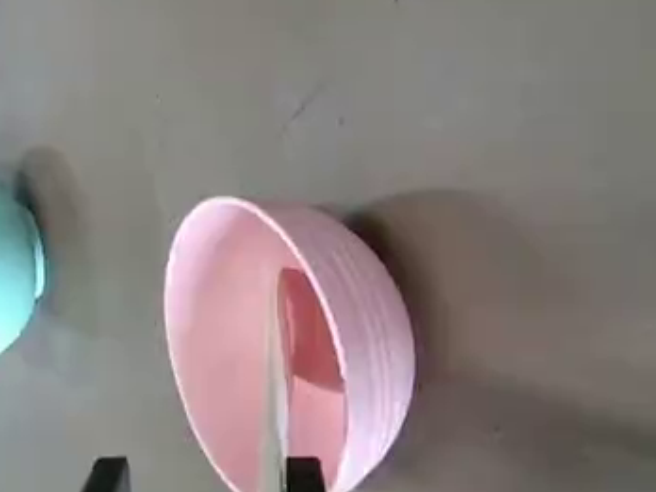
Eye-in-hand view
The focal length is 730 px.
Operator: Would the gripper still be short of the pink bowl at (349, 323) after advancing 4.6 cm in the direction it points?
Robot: yes
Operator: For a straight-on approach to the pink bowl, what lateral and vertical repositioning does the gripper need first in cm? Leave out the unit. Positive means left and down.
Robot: (-3.8, -1.9)
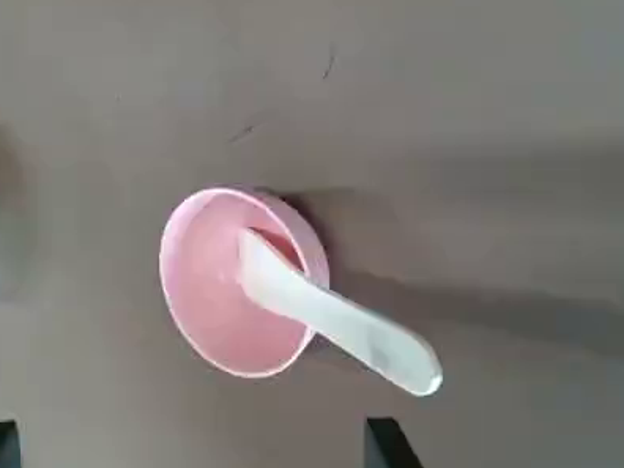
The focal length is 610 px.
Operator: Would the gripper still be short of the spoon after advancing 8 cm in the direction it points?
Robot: yes
